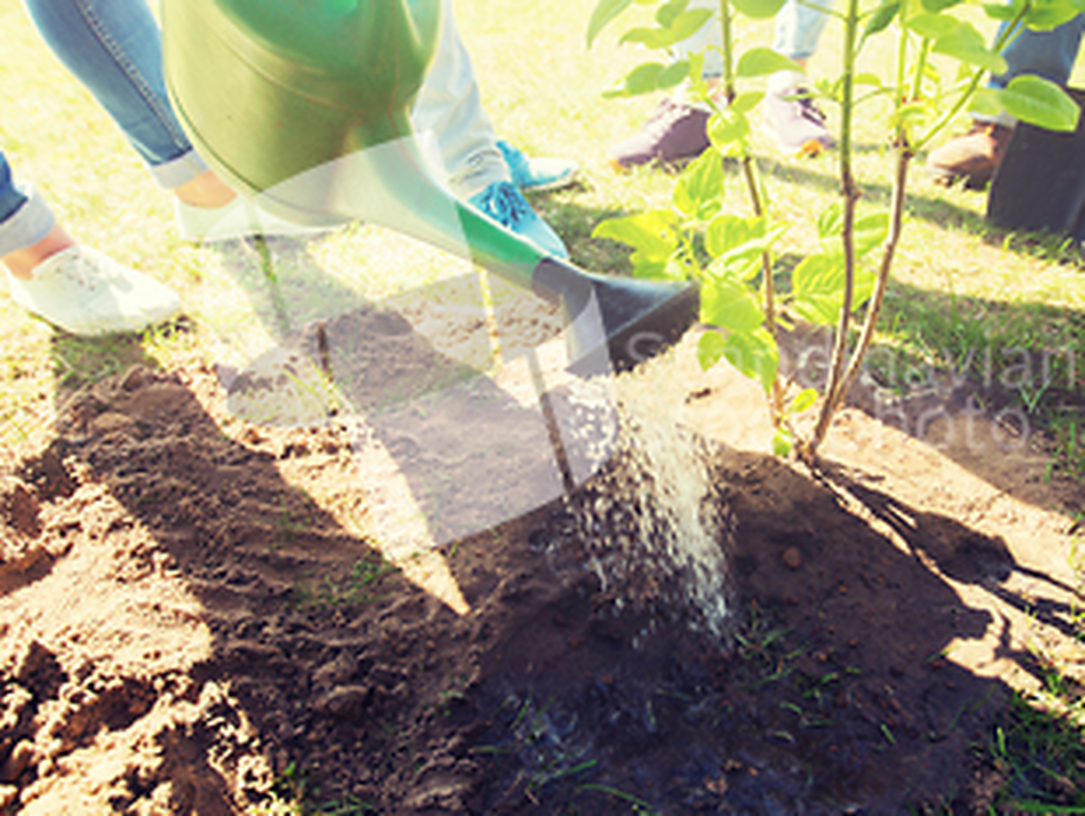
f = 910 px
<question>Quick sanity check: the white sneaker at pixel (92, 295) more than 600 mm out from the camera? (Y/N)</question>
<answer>Y</answer>
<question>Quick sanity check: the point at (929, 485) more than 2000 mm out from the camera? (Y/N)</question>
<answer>N</answer>
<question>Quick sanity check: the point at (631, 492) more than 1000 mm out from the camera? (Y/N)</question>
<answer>N</answer>
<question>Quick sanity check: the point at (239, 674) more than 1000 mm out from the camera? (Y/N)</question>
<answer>N</answer>
